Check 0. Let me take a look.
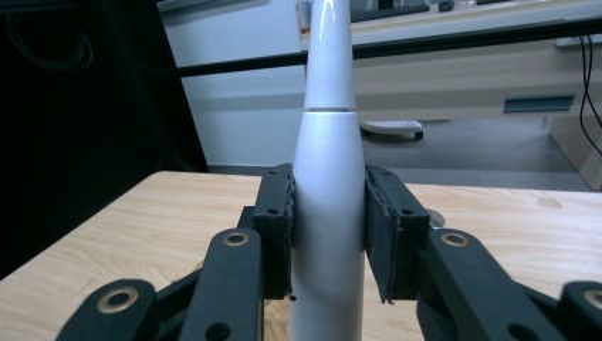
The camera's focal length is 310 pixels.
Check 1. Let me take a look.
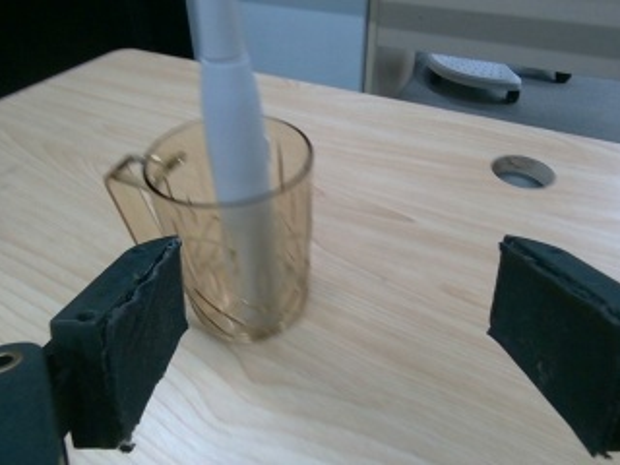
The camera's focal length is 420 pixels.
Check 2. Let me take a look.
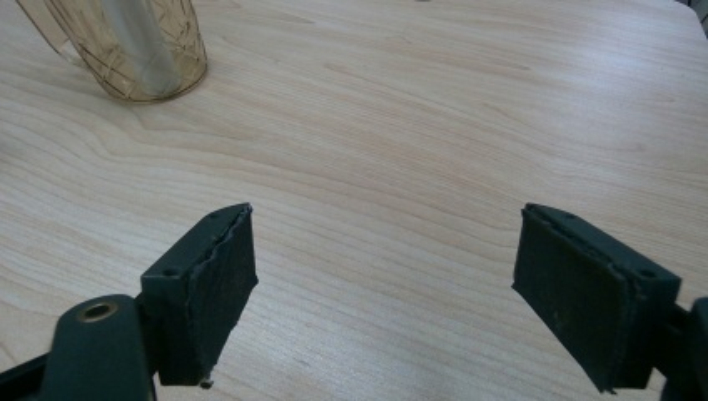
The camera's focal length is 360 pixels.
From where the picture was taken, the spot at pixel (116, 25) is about 19 centimetres away.
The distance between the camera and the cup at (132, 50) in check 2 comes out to 20 centimetres.
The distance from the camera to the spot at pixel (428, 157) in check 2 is 21 centimetres.
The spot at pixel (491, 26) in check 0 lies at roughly 104 centimetres from the camera.
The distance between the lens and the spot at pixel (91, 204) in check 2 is 18 centimetres.
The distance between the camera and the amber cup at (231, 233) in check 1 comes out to 18 centimetres.
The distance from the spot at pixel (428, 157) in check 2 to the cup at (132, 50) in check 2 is 18 centimetres.
